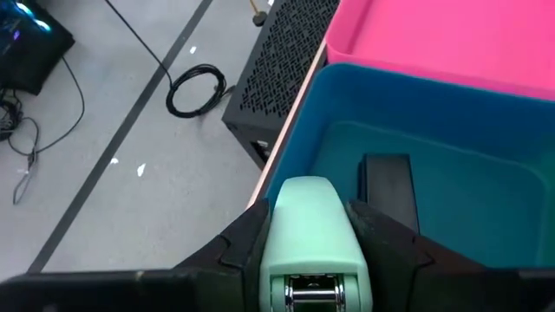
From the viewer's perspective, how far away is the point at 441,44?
26.4 centimetres

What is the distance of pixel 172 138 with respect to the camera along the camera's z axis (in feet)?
4.34

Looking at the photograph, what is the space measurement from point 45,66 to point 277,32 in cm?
177.2

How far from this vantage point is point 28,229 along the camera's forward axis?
1.30 metres

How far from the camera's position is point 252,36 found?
1493 millimetres

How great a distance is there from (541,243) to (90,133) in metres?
1.72

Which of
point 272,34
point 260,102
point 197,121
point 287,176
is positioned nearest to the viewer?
point 287,176

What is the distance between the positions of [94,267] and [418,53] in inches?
54.11

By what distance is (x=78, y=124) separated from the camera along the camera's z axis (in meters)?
1.49

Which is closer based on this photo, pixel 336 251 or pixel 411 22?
pixel 336 251

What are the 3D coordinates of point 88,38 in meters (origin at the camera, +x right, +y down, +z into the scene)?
(-1.223, -0.771, 1.774)

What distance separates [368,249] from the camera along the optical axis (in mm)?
82

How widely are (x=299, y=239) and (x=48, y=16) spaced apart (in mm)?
2366

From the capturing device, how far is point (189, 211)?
3.795ft

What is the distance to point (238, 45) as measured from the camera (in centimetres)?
149.3

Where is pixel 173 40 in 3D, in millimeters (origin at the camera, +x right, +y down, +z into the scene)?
(-618, -695, 1632)

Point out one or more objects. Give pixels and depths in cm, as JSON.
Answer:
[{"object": "mint stapler", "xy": [310, 234], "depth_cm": 7.9}]

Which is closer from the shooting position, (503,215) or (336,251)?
(336,251)
